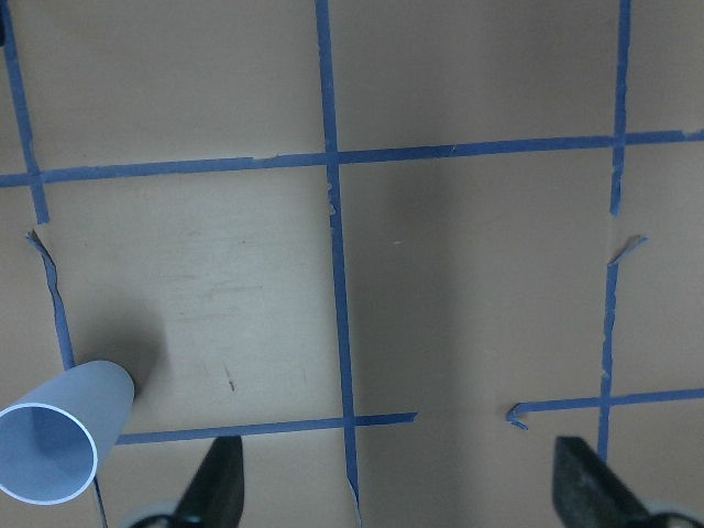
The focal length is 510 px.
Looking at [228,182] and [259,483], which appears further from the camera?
[259,483]

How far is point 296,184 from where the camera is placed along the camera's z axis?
0.423m

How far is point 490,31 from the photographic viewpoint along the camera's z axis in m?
0.403

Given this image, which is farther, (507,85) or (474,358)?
(474,358)

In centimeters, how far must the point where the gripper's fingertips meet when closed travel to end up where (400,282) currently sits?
29.0

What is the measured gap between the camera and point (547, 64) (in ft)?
1.347

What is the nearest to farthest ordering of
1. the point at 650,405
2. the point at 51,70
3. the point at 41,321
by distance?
the point at 51,70, the point at 41,321, the point at 650,405

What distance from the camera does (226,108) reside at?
1.338ft

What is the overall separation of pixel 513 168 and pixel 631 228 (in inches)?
4.71

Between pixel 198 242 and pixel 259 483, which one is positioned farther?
pixel 259 483

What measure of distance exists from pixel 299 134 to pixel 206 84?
0.082m

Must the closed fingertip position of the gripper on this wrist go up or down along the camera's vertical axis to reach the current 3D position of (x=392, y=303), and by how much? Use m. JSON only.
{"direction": "up", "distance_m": 0.025}

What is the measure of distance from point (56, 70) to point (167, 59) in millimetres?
87

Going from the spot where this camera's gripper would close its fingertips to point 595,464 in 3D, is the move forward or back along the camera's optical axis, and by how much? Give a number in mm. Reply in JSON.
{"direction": "back", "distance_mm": 34}

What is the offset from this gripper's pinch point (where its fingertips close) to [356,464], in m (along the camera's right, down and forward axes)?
(-0.011, 0.130, 0.322)

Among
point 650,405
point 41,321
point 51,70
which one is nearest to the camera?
point 51,70

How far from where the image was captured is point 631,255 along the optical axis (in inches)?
17.66

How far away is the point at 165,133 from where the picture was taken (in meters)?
0.410

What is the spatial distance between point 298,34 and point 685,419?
1.626 ft

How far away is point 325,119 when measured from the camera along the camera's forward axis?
1.355 ft

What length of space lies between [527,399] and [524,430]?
0.032m

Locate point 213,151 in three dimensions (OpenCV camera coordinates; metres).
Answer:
(-0.115, -0.093, 0.415)

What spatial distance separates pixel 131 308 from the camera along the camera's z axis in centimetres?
44.0

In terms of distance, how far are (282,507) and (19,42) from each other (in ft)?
1.498

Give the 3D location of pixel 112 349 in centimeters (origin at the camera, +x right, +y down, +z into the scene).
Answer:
(-21.2, 7.3, 44.7)

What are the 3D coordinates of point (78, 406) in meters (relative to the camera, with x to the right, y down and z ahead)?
(-0.195, 0.099, 0.360)

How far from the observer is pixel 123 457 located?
18.50 inches
